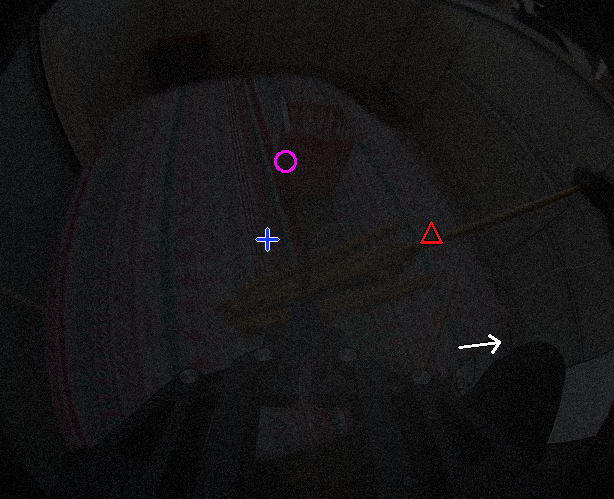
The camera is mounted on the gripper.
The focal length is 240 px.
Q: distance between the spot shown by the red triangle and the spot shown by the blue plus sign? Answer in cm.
About 23.6 centimeters, straight-line.
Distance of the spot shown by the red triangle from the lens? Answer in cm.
About 31.7 centimeters from the camera.
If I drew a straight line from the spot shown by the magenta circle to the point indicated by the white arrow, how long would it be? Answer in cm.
About 82.3 centimeters apart.
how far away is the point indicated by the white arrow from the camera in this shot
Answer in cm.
Looks like 53.9 centimeters.
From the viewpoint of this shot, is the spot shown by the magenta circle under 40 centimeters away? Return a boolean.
true
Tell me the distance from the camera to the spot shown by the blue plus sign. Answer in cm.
Maybe 26.1 centimeters.
